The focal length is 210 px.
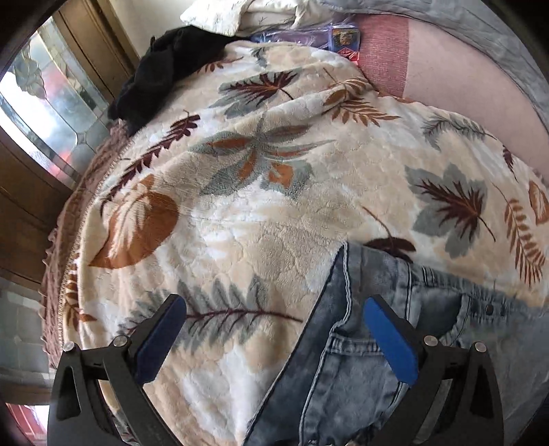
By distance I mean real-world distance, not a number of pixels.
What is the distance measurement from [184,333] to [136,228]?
0.14 metres

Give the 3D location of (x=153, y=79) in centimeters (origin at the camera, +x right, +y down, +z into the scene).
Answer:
(-23.9, -31.1, 27.8)

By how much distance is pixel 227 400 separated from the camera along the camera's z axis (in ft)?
0.49

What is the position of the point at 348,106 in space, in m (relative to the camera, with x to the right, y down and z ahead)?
(0.115, -0.201, 0.266)

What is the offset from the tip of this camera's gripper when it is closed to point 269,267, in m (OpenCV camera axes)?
(-0.003, -0.006, 0.059)

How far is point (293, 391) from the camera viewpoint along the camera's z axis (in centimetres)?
13.1

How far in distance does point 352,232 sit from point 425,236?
88 mm

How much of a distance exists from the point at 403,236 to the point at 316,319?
0.12m

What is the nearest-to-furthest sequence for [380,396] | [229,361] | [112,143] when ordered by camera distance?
[380,396]
[229,361]
[112,143]

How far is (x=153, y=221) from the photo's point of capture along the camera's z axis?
0.21 metres

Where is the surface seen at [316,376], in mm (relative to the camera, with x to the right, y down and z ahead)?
(33, 107, 133)

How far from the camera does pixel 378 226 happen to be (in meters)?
0.20

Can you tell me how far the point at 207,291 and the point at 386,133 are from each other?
0.996 ft

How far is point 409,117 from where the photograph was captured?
0.25 meters

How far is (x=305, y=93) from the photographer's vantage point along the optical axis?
0.26 m

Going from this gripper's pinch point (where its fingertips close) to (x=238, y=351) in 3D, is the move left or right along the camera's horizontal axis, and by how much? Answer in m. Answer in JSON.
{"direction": "left", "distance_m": 0.031}

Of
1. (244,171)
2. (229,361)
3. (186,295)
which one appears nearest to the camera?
(229,361)

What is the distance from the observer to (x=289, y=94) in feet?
0.86

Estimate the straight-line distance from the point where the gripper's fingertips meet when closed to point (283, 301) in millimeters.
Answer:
55

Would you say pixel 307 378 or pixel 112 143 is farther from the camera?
pixel 112 143

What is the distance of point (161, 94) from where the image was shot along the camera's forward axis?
303 mm

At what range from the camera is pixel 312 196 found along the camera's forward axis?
0.21 metres

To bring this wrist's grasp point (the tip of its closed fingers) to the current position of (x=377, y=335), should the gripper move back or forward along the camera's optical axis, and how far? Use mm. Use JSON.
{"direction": "back", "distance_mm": 41}

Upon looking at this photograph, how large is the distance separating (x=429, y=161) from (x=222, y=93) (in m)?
0.35

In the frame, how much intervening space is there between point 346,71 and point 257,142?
0.24 m

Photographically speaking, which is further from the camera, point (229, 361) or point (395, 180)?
point (395, 180)

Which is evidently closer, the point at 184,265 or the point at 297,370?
the point at 297,370
